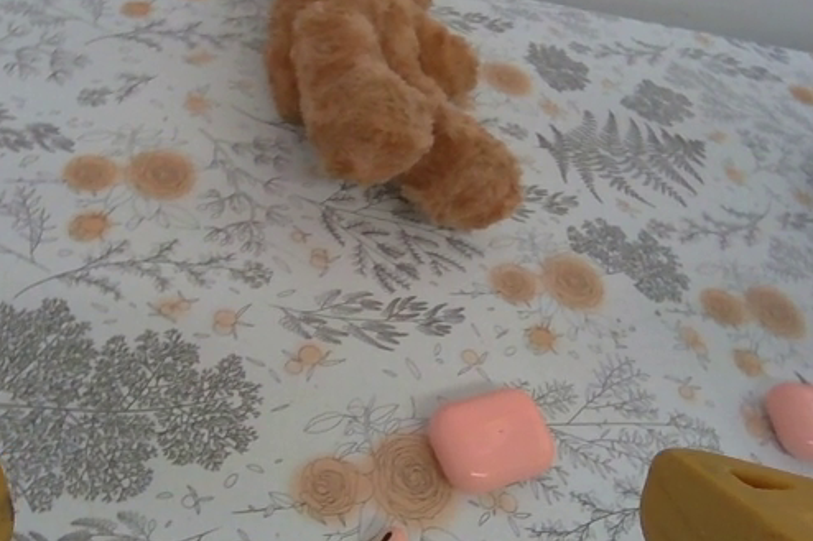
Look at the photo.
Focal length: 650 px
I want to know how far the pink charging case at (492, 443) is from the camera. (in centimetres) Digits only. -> 30.6
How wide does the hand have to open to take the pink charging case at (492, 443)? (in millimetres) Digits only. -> 42
